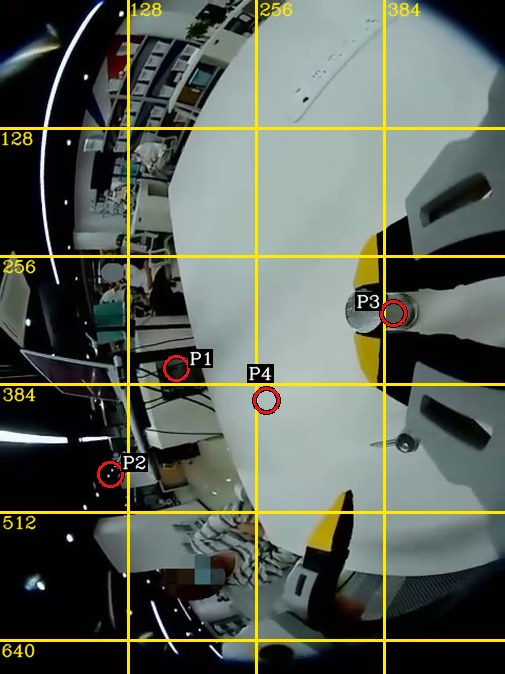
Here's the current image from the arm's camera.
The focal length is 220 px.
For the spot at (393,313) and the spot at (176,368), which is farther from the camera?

spot at (176,368)

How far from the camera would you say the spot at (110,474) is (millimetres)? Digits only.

3291

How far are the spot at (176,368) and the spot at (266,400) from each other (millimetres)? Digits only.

2235

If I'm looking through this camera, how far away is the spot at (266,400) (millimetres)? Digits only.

281

